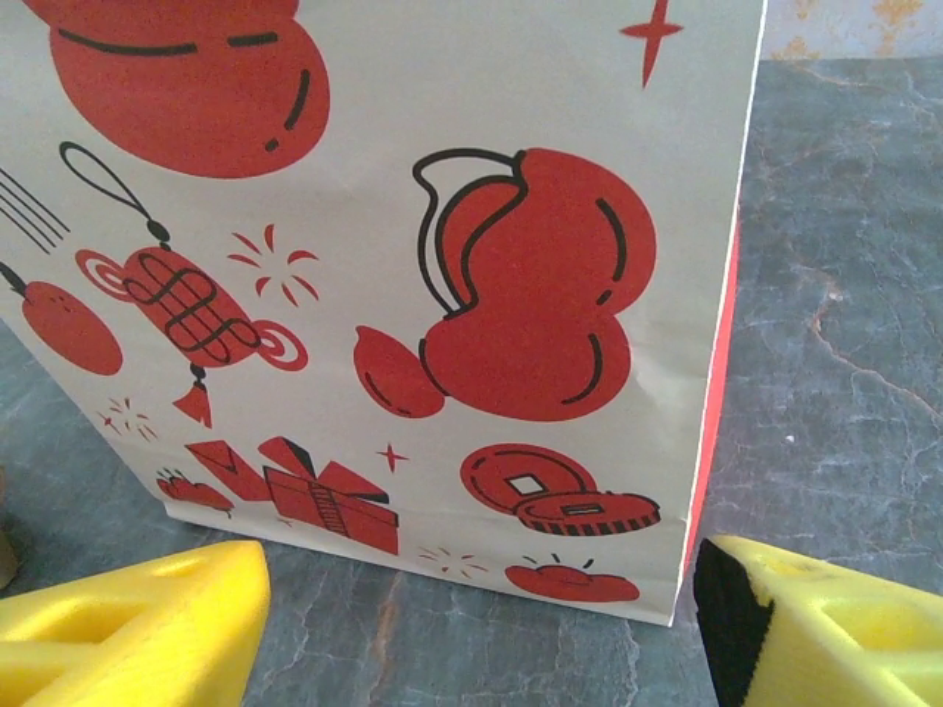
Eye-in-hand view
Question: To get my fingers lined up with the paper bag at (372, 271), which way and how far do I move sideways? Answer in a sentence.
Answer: Measured sideways from the fingers, the position of the paper bag at (372, 271) is 20 mm to the left.

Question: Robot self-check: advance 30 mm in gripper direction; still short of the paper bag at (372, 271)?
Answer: Yes

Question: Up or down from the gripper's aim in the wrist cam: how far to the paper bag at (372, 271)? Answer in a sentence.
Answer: The gripper's vertical error to the paper bag at (372, 271), expressed in its own frame, is 36 mm up.

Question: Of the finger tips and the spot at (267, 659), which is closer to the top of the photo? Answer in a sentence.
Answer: The finger tips are closer to the top edge than the spot at (267, 659).

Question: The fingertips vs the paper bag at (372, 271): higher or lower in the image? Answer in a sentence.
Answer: The fingertips are lower in the image.

